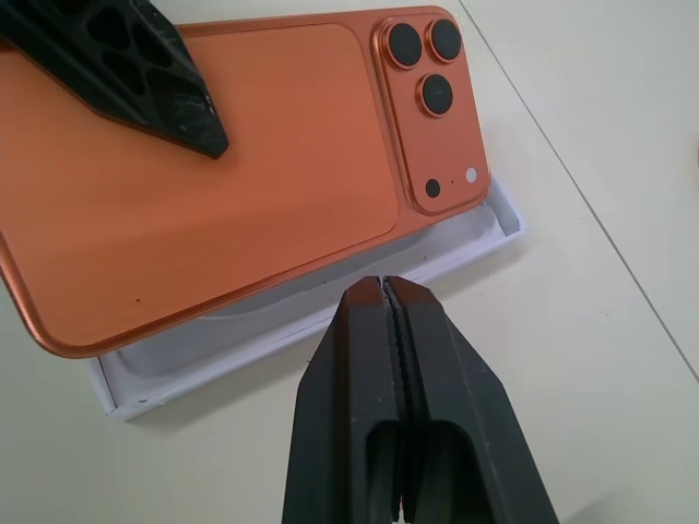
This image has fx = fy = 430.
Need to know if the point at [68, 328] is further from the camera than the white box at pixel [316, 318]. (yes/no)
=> No.
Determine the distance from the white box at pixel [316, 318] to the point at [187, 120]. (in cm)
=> 9.3 centimeters.
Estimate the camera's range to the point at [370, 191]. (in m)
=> 0.155 meters.
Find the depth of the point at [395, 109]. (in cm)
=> 15.7 centimeters.
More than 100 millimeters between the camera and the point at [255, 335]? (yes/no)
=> Yes.
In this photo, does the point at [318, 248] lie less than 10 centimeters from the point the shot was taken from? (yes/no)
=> No.
